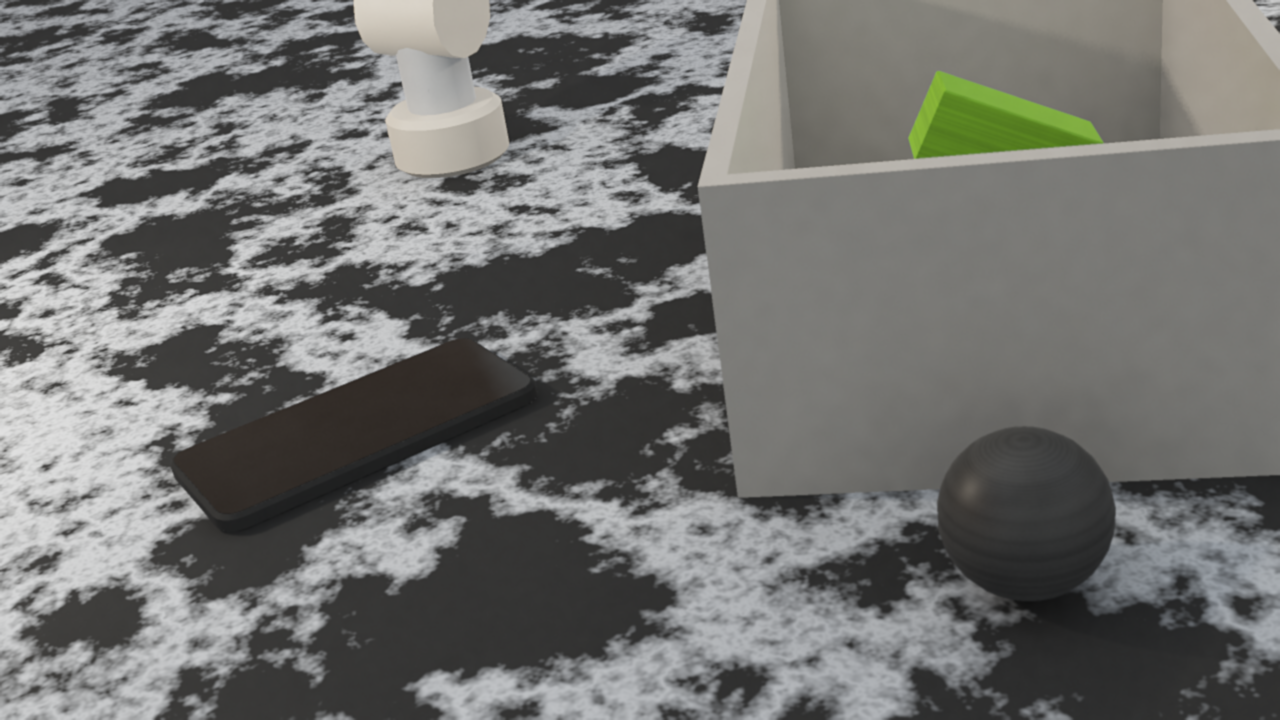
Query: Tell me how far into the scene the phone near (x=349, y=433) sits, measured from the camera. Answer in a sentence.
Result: The phone near (x=349, y=433) has a depth from the camera of 60.6 cm.
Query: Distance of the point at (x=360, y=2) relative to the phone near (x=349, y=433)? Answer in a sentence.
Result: The straight-line distance between the phone near (x=349, y=433) and the point at (x=360, y=2) is 34.6 cm.
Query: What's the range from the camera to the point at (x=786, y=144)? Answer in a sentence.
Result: The z-distance from the camera to the point at (x=786, y=144) is 74.0 cm.
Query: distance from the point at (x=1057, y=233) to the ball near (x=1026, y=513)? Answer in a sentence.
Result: The segment joining the point at (x=1057, y=233) and the ball near (x=1026, y=513) has a length of 9.6 cm.
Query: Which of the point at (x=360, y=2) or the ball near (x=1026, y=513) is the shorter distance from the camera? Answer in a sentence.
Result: The point at (x=360, y=2) and the ball near (x=1026, y=513) differ in depth, and the closer of them is the ball near (x=1026, y=513).
